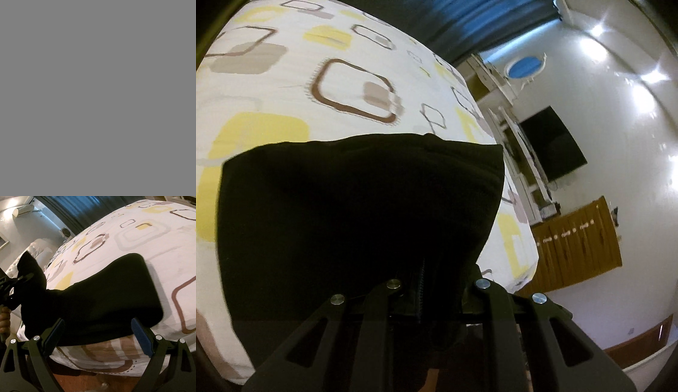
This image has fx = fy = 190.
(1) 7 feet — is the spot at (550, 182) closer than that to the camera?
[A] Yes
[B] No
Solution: [A] Yes
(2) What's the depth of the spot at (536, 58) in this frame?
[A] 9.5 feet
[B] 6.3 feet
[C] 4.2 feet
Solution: [B] 6.3 feet
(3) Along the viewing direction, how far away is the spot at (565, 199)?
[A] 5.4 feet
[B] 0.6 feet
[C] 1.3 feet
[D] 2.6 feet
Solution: [A] 5.4 feet
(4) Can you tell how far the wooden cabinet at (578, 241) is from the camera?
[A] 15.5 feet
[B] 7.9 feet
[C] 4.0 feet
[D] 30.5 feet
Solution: [C] 4.0 feet
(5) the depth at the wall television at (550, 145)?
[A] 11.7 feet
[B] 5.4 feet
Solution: [B] 5.4 feet
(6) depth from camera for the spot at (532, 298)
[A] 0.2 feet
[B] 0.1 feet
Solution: [A] 0.2 feet
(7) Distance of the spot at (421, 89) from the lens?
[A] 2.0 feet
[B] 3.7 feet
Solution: [A] 2.0 feet
